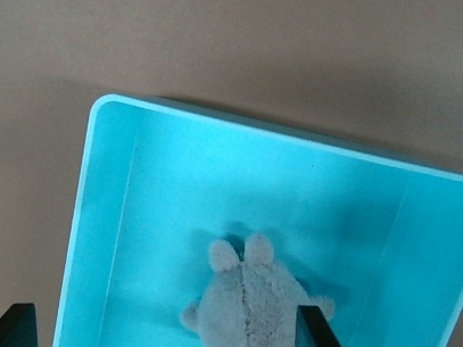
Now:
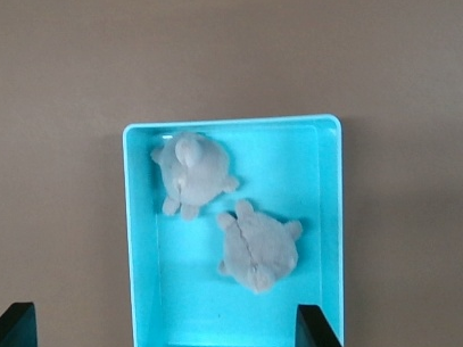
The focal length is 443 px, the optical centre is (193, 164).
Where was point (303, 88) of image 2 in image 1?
[414, 92]
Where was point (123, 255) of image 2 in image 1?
[53, 269]
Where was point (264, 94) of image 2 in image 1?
[348, 85]
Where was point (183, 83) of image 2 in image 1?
[219, 26]
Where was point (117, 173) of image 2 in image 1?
[70, 145]
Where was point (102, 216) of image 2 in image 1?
[32, 205]
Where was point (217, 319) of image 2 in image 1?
out of view
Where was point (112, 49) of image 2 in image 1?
out of view
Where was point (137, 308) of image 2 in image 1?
out of view
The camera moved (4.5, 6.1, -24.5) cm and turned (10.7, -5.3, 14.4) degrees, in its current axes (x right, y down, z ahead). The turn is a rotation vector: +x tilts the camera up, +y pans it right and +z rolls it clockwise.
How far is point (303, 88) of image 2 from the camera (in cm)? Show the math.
Match in image 1: (414, 92)
Lens distortion: small
With the camera's turn undone = (414, 92) rotated by (-10.7, 5.3, -14.4) degrees = (445, 114)
Parallax in x = 445 - 303 = 142 px
Pixels from centre = 445 - 193 = 252 px
Depth = (focal length × move right - pixels from centre × move ahead) / parallax = (443 × 4.5 - 252 × (-24.5)) / 142 = (1993.5 - (-6174)) / 142 = 8167.5 / 142 = 57.5 cm
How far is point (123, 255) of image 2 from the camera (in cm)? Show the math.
Match in image 1: (53, 269)
Lens distortion: small
With the camera's turn undone = (53, 269) rotated by (-10.7, 5.3, -14.4) degrees = (131, 386)
Parallax in y = 386 - 255 = 131 px
Pixels from centre = 386 - 164 = 222 px
Depth = (focal length × move down - pixels from centre × move ahead) / parallax = (443 × 6.1 - 222 × (-24.5)) / 131 = (2702.3 - (-5439)) / 131 = 8141.3 / 131 = 62.1 cm
